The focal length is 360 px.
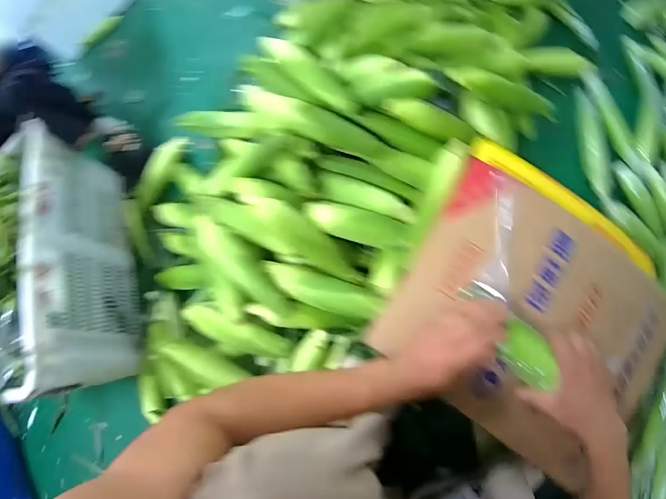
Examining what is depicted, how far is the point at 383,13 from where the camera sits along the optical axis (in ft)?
2.076

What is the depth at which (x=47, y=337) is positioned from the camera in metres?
0.493

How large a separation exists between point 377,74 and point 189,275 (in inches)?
22.43

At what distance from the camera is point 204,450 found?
0.263 meters

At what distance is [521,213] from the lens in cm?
43.5

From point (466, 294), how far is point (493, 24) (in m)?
0.613

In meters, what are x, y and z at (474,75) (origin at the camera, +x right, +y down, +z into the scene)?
(0.278, -0.308, 0.574)

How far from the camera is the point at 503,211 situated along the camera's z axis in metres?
0.443

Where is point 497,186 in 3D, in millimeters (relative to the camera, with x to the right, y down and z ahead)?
(231, -82, 453)

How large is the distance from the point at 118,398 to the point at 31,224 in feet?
1.755

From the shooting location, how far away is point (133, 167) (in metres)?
0.931

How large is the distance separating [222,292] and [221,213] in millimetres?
147

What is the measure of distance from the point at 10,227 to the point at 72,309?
242 millimetres

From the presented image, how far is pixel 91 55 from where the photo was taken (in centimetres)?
123.2

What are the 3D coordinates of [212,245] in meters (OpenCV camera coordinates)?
(-0.226, -0.007, 0.647)

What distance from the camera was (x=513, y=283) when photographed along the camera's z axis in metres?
0.430

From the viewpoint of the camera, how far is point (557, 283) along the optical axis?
41.9 centimetres

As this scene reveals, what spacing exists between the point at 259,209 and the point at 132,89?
889mm
